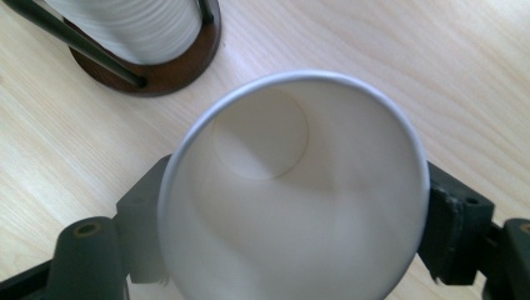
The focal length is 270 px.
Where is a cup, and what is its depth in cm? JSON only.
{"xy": [293, 200], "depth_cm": 13.3}
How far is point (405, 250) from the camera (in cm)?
7.6
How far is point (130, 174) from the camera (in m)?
0.194
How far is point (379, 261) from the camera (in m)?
0.081
